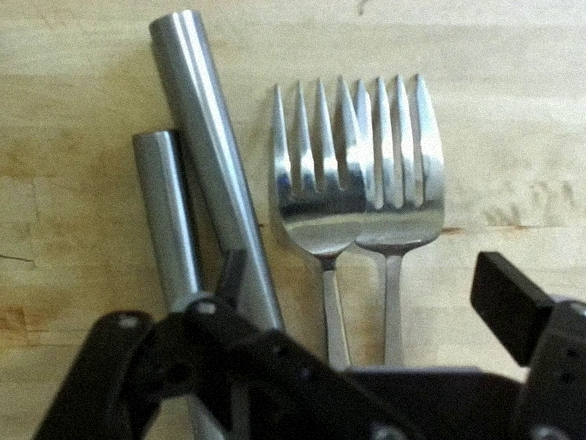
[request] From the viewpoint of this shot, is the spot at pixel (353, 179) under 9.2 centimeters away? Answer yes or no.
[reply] no
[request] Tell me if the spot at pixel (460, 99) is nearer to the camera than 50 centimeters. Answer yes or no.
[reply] yes
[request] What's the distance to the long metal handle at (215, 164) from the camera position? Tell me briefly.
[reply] Close to 19 centimeters.
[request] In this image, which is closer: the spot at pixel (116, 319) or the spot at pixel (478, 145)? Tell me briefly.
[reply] The spot at pixel (116, 319), I think.
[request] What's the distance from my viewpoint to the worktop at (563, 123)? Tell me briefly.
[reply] Somewhere near 22 centimeters.
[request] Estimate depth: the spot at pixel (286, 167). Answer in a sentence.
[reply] It's about 21 centimeters away.
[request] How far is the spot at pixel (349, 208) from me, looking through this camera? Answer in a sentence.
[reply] The camera is 21 centimeters from the spot at pixel (349, 208).
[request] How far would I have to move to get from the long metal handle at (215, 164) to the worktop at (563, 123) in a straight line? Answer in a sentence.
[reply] The distance is about 16 centimeters.
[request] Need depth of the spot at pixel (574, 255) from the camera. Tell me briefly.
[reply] About 24 centimeters from the camera.
